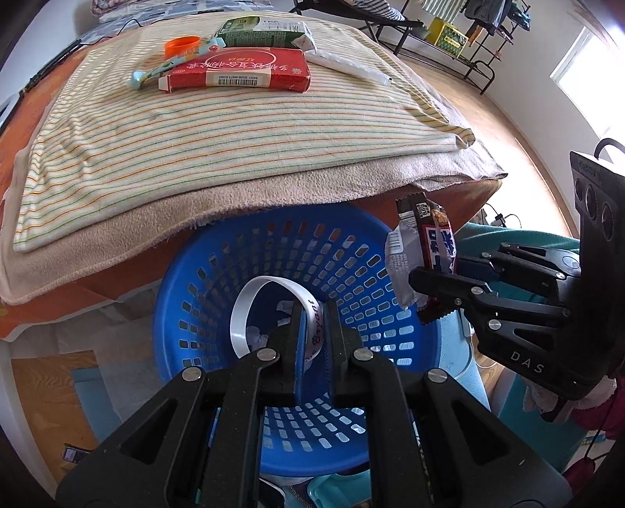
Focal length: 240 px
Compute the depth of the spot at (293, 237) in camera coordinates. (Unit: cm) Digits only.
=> 27.5
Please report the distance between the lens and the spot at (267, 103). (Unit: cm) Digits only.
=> 18.5
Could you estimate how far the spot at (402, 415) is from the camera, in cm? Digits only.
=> 4.9
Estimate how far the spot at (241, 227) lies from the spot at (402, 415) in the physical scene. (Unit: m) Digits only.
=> 0.201
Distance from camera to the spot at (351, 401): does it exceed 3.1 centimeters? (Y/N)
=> Y
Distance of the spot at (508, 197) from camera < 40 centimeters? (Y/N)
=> N
